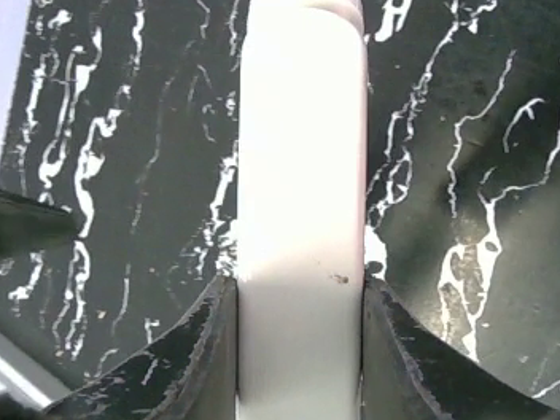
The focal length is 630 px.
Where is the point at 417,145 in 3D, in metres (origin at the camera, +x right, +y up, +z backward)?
(0.069, 0.032, -0.309)

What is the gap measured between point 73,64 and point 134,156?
3.49 inches

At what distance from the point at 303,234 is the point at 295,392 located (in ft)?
0.12

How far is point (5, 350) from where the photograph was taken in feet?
1.67

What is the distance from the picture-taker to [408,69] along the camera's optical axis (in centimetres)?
31.0

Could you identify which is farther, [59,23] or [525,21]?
[59,23]

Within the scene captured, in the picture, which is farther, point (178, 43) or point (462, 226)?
point (178, 43)

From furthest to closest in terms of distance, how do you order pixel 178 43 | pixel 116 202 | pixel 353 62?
pixel 116 202
pixel 178 43
pixel 353 62

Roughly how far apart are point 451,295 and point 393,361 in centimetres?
21.8

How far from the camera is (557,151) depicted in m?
0.27

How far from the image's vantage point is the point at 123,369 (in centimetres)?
9.3

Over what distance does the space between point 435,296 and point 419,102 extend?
0.318ft

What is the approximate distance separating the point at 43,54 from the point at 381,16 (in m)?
0.27

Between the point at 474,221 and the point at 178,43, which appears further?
the point at 178,43

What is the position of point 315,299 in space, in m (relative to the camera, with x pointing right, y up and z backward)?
(0.008, -0.020, -0.136)

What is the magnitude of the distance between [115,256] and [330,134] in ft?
1.08

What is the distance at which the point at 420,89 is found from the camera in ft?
1.01

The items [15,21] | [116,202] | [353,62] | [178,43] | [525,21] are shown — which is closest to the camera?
[353,62]

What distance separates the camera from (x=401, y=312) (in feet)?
0.39

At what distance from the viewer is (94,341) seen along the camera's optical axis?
449 mm

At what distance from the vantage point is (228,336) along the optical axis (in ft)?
0.41

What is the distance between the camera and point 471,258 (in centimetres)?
29.6

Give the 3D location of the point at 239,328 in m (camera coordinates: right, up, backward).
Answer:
(-0.009, -0.027, -0.141)
